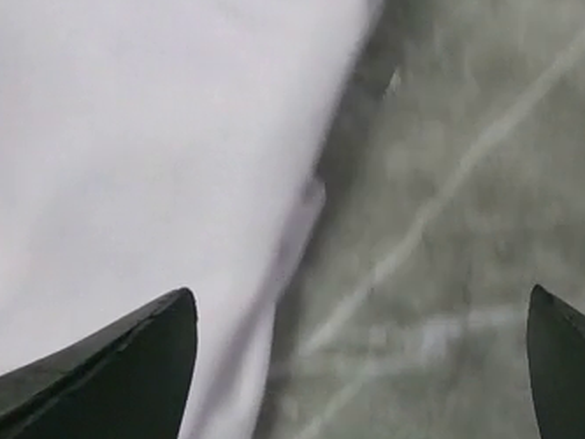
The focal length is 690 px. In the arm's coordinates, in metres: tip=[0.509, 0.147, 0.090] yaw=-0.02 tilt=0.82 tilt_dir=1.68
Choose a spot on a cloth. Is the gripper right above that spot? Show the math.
Cloth: pixel (81, 44)
Where the gripper would land: (399, 264)
Gap right in the picture ≈ -0.108 m
Gap up in the picture ≈ 0.073 m
Picture right, in the arm's axes = (cos(yaw), sin(yaw)) = (cos(-0.02), sin(-0.02)) = (1.000, -0.020)
Picture up, in the arm's axes = (-sin(yaw), cos(yaw)) = (0.020, 1.000)
Move = gap right × picture right + gap up × picture up = -0.108 × (1.000, -0.020) + 0.073 × (0.020, 1.000) = (-0.107, 0.075) m
Goal = tip + move = (0.509, 0.147) + (-0.107, 0.075) = (0.402, 0.222) m
Distance to move = √((-0.107)² + 0.075²) = 0.131 m
Lined up (within 0.02 m)? 0.131 ≥ 0.02, so no
